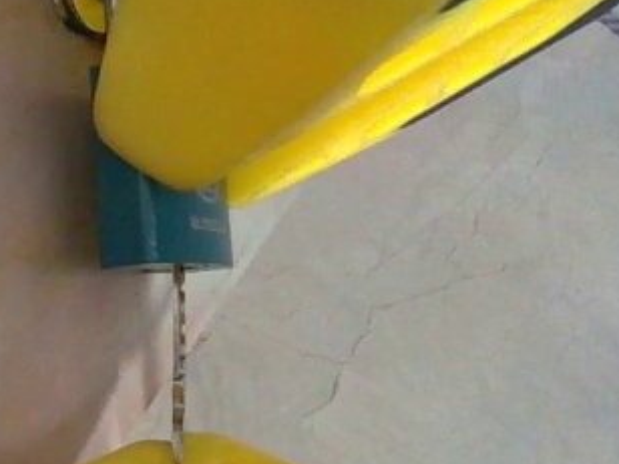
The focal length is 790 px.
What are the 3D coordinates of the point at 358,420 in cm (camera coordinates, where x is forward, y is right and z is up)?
(29.9, 1.7, -6.9)

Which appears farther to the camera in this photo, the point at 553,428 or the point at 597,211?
the point at 597,211

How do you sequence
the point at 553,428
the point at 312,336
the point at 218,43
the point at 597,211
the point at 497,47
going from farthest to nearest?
1. the point at 597,211
2. the point at 553,428
3. the point at 312,336
4. the point at 497,47
5. the point at 218,43

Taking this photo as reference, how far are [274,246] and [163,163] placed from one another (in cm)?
23.7

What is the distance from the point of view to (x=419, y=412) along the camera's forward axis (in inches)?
12.46

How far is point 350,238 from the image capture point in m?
0.35

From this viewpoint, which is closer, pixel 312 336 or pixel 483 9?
pixel 483 9

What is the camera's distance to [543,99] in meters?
0.52

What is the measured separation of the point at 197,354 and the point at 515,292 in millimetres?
172

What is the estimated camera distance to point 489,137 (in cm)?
46.0

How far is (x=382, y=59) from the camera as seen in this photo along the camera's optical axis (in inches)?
3.06

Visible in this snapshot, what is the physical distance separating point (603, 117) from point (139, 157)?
1.619ft

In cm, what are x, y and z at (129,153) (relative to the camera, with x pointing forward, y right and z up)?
(9.5, -2.2, 1.0)

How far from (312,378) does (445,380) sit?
62 millimetres

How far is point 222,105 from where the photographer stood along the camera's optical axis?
85mm

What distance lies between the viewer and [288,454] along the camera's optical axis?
0.905 feet

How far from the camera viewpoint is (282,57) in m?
0.08

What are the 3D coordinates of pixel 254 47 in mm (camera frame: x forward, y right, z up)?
(79, -6, 19)

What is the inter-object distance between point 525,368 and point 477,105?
173 millimetres

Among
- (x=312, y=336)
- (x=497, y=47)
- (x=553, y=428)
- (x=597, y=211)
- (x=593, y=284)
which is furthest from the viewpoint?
(x=597, y=211)

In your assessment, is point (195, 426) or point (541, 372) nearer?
point (195, 426)

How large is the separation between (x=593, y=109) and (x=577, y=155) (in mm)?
63

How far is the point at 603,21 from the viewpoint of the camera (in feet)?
2.31
